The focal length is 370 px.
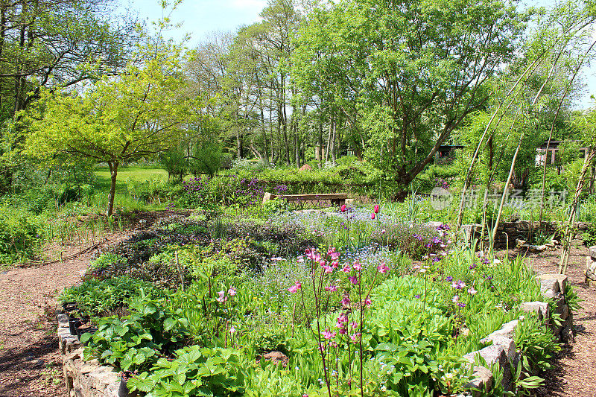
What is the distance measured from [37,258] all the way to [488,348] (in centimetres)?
623

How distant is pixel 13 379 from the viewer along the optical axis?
2.62 m

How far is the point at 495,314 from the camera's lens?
2.72 m

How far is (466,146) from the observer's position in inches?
263

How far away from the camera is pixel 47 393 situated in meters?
2.50

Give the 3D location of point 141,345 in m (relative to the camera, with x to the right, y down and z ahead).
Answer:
(-0.98, 0.92, 2.29)

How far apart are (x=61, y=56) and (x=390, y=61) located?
9.80 metres

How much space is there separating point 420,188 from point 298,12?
1395 centimetres

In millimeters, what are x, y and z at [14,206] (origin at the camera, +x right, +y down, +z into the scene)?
(-5893, 170, 7621)

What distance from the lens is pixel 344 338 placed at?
7.65 feet

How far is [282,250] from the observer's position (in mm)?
4762

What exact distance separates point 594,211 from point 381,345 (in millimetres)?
7999

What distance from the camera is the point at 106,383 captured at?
1.96 metres

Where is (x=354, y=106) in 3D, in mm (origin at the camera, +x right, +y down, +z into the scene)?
(2197, -3580, 14320)

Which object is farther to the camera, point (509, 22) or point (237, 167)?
point (237, 167)

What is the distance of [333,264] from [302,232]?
11.3 feet

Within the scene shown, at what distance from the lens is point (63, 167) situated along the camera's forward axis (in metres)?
9.67

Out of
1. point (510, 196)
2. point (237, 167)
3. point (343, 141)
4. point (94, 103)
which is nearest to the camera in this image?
point (94, 103)

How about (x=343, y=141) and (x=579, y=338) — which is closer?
(x=579, y=338)

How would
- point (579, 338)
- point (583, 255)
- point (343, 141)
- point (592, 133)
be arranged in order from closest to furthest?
point (579, 338), point (592, 133), point (583, 255), point (343, 141)

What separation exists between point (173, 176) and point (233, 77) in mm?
11832

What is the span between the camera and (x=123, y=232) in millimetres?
6863

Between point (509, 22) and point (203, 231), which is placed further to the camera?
point (509, 22)
